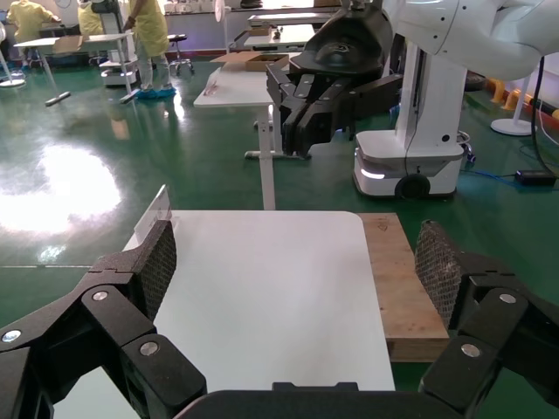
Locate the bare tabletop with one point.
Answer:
(269, 287)

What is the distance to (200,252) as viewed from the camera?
855mm

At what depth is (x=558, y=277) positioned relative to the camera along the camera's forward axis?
1779mm

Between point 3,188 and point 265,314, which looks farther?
point 3,188

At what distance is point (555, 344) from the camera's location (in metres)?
0.097

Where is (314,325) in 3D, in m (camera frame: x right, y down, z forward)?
(0.065, 0.215, 0.701)

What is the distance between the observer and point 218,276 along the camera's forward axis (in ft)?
2.610

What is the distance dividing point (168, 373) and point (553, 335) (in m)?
0.097

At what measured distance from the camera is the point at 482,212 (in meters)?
2.225

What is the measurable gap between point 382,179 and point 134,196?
1.642 m

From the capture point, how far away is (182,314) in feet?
2.315

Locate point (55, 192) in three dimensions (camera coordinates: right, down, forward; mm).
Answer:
(-1581, -119, 2640)

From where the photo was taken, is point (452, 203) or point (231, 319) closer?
point (231, 319)

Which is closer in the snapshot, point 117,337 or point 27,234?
point 117,337

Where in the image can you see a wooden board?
[405, 287]

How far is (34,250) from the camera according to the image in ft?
6.931

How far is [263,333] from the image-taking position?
2.233 feet

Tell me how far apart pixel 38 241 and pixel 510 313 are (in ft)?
8.382

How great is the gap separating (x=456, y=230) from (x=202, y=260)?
1.677 meters
